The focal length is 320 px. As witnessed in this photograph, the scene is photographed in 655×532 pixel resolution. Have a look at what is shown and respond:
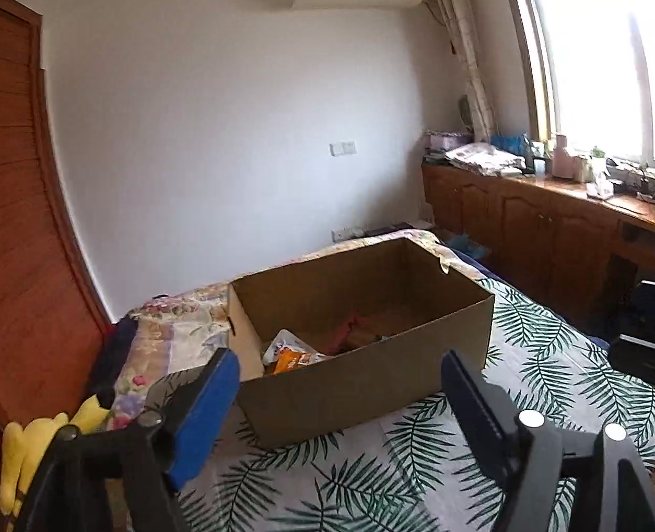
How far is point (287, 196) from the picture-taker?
6.937 ft

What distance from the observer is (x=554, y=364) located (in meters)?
0.359

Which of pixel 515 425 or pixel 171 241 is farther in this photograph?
pixel 171 241

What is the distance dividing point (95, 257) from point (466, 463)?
239.5 centimetres

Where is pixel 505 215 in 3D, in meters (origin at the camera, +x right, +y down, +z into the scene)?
(0.986, -0.282, 1.576)

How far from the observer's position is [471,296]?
0.383 meters

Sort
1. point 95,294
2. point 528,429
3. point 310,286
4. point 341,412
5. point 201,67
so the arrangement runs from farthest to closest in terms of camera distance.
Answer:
1. point 95,294
2. point 201,67
3. point 310,286
4. point 341,412
5. point 528,429

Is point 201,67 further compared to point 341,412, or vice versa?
point 201,67

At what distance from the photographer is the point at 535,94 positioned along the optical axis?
1.429 meters

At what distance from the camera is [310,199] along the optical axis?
7.106 feet

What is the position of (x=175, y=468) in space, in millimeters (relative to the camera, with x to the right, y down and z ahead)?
(-39, 51, 63)

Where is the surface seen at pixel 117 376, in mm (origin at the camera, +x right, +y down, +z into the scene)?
(-613, 318, 747)

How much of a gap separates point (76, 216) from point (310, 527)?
233.2cm

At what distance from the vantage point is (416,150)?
87.88 inches

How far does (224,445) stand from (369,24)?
8.017ft

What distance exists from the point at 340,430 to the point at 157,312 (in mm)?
1109

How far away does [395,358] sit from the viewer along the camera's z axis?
323mm

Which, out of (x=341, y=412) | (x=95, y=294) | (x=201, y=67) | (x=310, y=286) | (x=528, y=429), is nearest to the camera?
(x=528, y=429)

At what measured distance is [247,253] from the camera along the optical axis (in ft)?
7.153

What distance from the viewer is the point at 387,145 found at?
2.163 meters

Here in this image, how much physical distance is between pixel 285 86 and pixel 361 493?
2.117 meters

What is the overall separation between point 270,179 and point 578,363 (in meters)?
1.983

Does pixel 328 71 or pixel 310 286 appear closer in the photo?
pixel 310 286
